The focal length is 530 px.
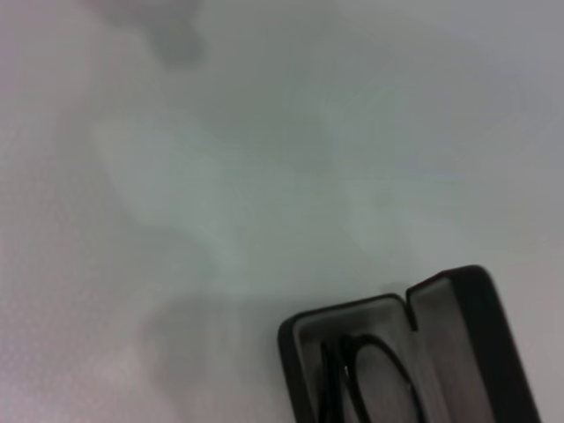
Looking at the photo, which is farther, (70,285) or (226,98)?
(226,98)

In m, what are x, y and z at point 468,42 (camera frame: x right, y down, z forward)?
(0.141, -0.133, 0.422)

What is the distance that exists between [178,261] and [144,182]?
41mm

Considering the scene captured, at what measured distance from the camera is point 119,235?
9.58 inches

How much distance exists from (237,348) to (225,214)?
0.219 ft

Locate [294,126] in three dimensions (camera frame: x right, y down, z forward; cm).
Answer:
(0.4, -5.0, 31.1)

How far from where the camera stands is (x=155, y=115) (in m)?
0.270

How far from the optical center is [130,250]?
0.244 m

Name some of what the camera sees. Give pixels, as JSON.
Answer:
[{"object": "black glasses", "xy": [365, 387]}, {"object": "case", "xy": [458, 304]}]

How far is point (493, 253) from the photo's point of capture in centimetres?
36.4

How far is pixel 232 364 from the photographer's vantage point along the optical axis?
0.250 metres

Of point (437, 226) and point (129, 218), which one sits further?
point (437, 226)

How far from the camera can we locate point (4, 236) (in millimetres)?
219

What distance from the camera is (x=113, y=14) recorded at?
0.275 meters

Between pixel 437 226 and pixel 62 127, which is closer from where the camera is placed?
pixel 62 127

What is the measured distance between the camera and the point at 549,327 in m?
0.369

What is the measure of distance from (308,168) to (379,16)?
0.143 meters

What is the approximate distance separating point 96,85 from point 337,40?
6.41 inches
